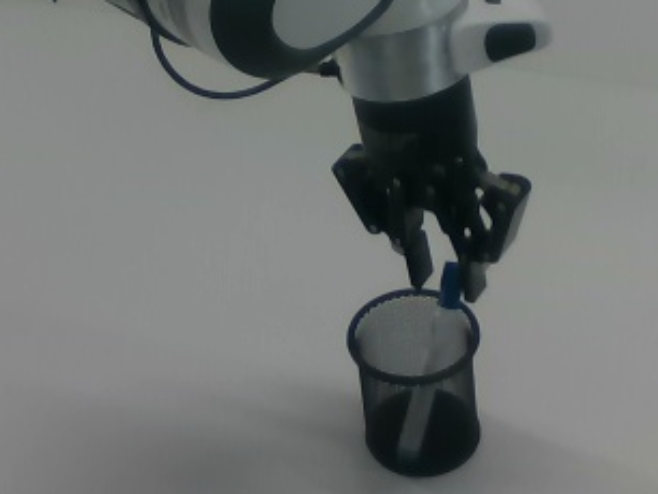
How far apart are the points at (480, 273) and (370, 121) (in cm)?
14.5
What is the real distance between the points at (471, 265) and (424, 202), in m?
0.055
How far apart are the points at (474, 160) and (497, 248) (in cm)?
6.1
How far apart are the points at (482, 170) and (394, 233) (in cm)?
8.9
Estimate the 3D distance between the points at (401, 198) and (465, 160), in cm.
6.0
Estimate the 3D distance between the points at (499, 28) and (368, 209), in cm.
17.7
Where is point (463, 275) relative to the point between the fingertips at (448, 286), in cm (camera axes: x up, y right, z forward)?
1.2, 0.5, -3.2
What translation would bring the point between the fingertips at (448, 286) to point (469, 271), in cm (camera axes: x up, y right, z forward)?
1.4, 1.0, -3.2
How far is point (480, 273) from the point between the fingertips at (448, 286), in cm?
4.0
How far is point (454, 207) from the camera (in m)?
0.834
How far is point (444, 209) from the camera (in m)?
0.831
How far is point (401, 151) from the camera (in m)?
0.796
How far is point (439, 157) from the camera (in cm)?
79.8
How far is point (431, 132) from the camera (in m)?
0.788
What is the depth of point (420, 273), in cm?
90.0
